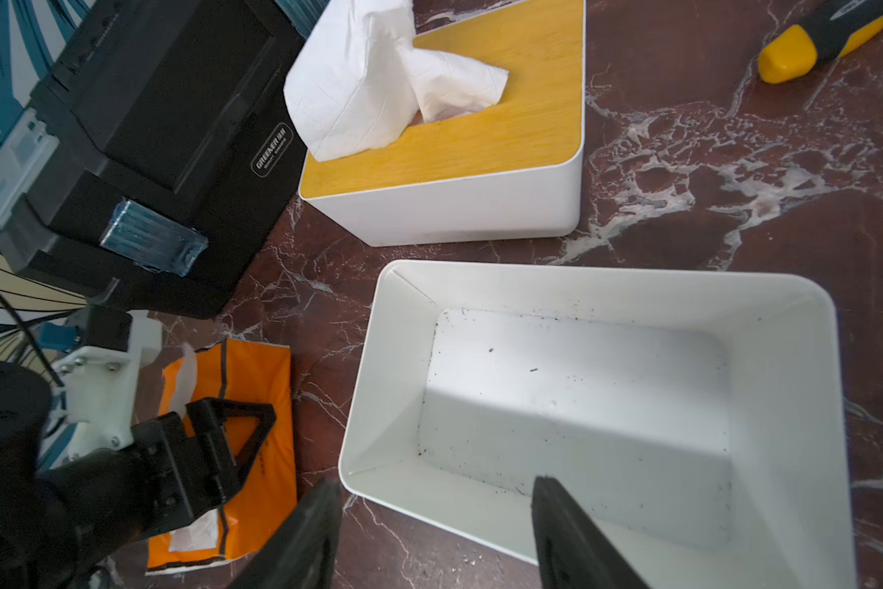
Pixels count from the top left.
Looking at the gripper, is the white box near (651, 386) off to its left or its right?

right

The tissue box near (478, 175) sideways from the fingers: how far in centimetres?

right by 2.8

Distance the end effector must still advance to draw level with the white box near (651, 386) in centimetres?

11.9

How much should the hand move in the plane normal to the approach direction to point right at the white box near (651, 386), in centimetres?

right by 14.5, down by 6.2

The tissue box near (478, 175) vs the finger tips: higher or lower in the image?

higher

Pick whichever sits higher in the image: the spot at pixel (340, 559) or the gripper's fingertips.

the gripper's fingertips

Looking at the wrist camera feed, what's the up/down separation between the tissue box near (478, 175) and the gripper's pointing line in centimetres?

up by 5.6

